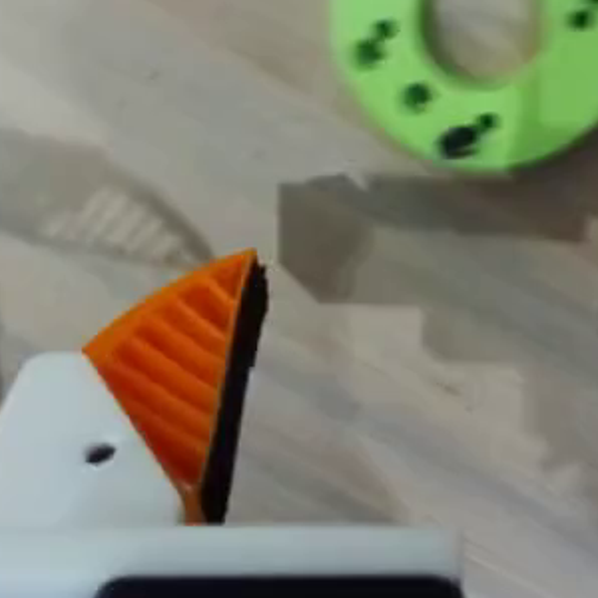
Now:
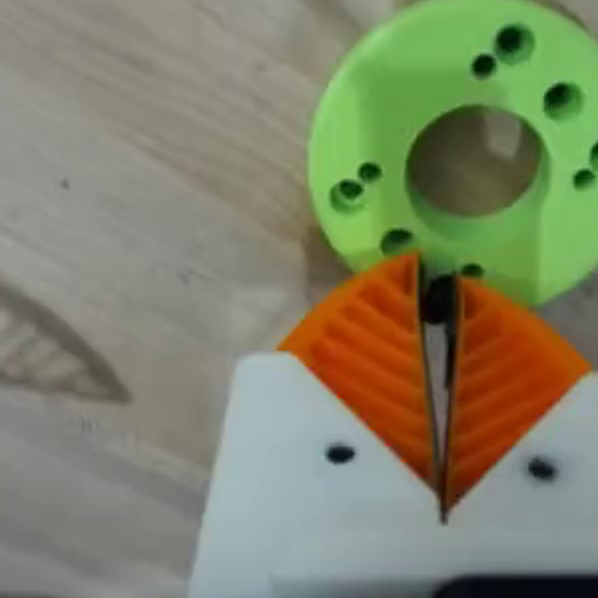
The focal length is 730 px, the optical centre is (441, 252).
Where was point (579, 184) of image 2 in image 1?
[578, 25]
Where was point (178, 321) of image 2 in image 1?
[252, 196]
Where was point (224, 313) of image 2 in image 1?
[289, 187]
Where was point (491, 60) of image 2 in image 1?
out of view
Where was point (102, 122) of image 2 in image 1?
[181, 18]
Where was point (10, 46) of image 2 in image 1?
out of view
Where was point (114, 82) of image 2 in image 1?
out of view
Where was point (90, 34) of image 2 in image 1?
out of view
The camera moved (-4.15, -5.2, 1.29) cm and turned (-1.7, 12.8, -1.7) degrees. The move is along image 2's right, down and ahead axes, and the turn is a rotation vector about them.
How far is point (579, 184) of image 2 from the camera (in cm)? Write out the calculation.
In image 1: (578, 25)
Lens distortion: small
With the camera's turn undone = (578, 25) rotated by (1.7, -12.8, 1.7) degrees = (421, 7)
Parallax in y = 7 − 184 = -177 px
Pixels from centre = 7 − 252 = -245 px
Depth = (focal length × move down − pixels from centre × move ahead) ÷ parallax = (730 × (-5.2) − (-245) × 1.29) ÷ (-177) = (-3796 − (-316.05)) ÷ (-177) = -3479.95 ÷ (-177) = 19.7 cm
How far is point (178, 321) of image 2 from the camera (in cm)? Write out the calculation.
In image 1: (252, 196)
Lens distortion: small
With the camera's turn undone = (252, 196) rotated by (1.7, -12.8, 1.7) degrees = (65, 159)
Parallax in y = 159 − 321 = -162 px
Pixels from centre = 159 − 252 = -93 px
Depth = (focal length × move down − pixels from centre × move ahead) ÷ parallax = (730 × (-5.2) − (-93) × 1.29) ÷ (-162) = (-3796 − (-119.97)) ÷ (-162) = -3676.03 ÷ (-162) = 22.7 cm
